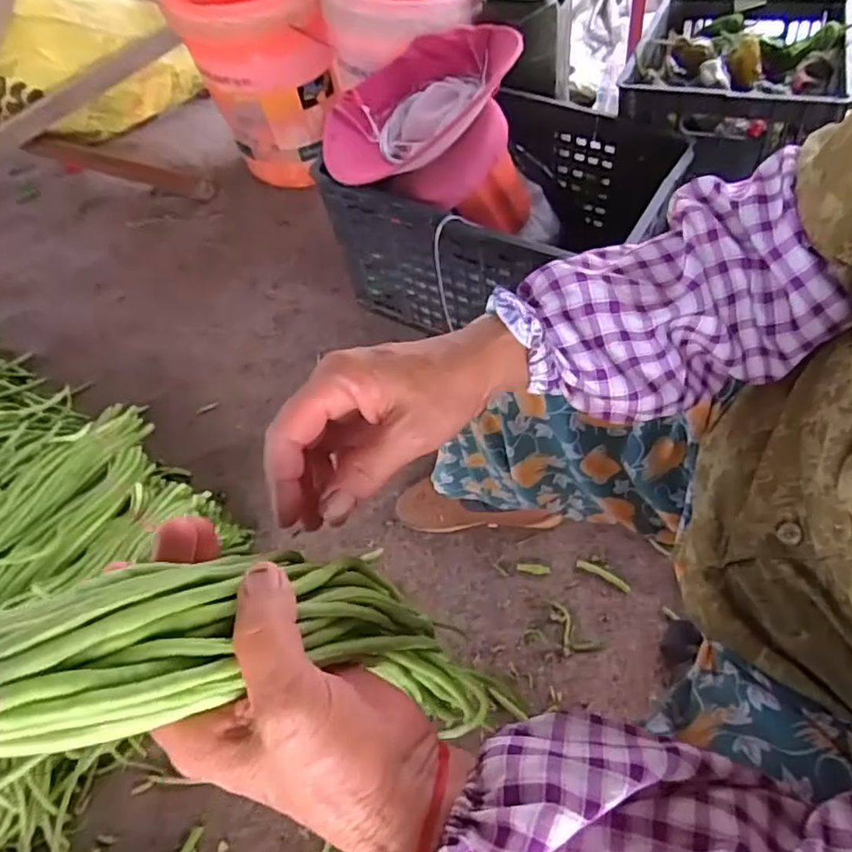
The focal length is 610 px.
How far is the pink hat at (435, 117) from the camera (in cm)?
92.2
